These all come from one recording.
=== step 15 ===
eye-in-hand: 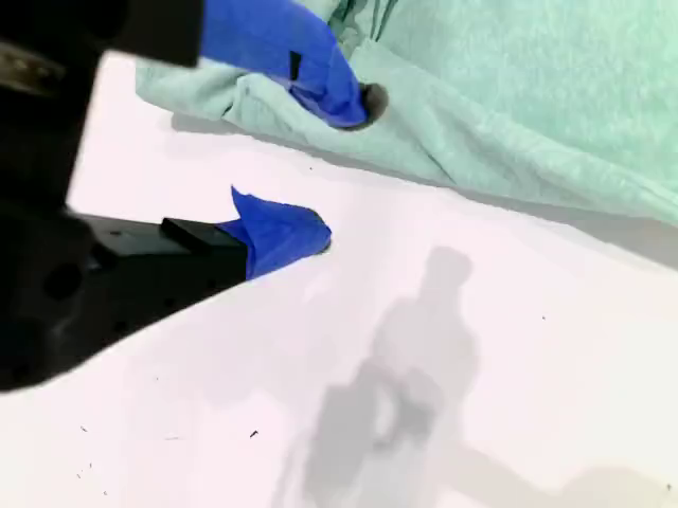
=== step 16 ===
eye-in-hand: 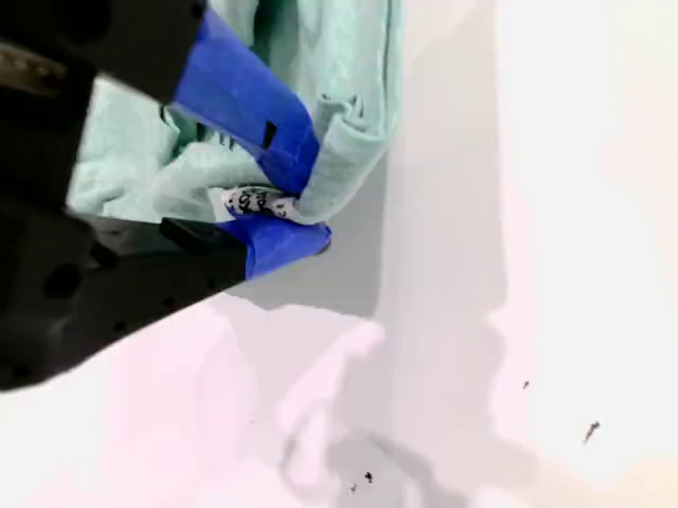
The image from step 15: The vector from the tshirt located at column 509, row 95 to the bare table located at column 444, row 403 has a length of 110mm.
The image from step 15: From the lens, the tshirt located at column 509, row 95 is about 141mm away.
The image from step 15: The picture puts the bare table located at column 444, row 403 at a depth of 150mm.
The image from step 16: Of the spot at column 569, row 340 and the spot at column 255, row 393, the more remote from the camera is the spot at column 255, row 393.
